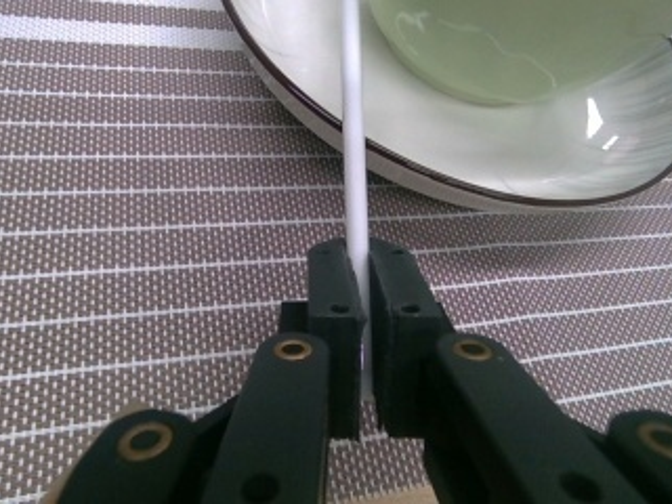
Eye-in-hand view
The green bowl at (517, 51) has a depth from the camera of 14 centimeters.
distance from the green bowl at (517, 51) to the striped mat at (55, 234) is roughly 14 centimeters
The distance between the lens and the spot at (53, 475) is 9 centimeters.
Looking through the camera, the spot at (152, 145) is about 14 centimeters away.
The white plate at (517, 171) appears at a camera distance of 16 centimeters.
The distance between the camera and the striped mat at (55, 234) comes out to 12 centimeters.
The white plate at (517, 171) and the spot at (53, 475) are 16 centimeters apart.
The spot at (234, 51) has a depth from the camera of 17 centimeters.
